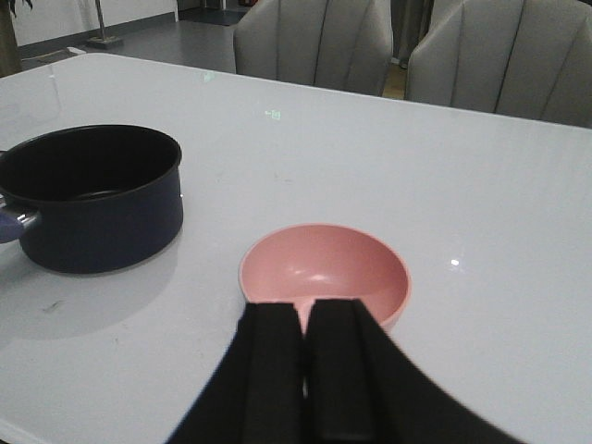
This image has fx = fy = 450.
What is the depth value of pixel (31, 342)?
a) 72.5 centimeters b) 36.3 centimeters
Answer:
b) 36.3 centimeters
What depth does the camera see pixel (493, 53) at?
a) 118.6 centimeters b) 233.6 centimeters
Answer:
a) 118.6 centimeters
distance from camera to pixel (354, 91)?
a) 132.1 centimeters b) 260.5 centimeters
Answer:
a) 132.1 centimeters
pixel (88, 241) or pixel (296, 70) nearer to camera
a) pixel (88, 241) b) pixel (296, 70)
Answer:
a) pixel (88, 241)
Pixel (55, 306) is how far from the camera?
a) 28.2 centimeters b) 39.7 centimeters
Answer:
b) 39.7 centimeters
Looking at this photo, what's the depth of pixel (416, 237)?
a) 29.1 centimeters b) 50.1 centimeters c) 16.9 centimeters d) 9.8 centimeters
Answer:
b) 50.1 centimeters
